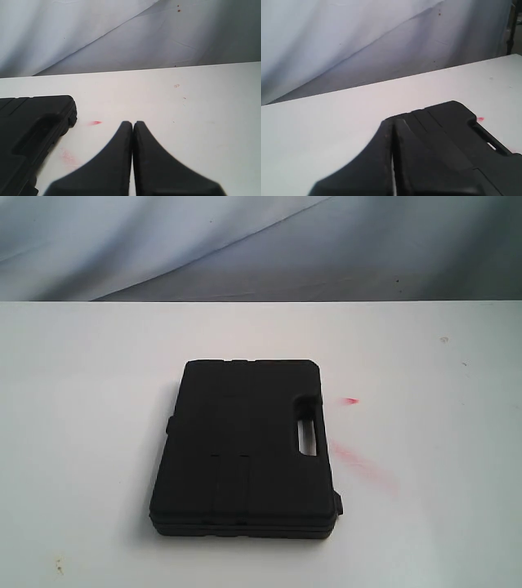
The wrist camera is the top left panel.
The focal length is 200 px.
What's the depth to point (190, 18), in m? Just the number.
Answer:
0.856
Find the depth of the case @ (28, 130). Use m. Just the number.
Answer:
0.381
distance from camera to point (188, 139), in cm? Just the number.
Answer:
38.6
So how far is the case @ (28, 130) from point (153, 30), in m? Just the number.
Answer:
0.684
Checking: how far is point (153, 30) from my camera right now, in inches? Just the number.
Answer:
35.2
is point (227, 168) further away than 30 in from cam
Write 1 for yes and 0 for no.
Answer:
0
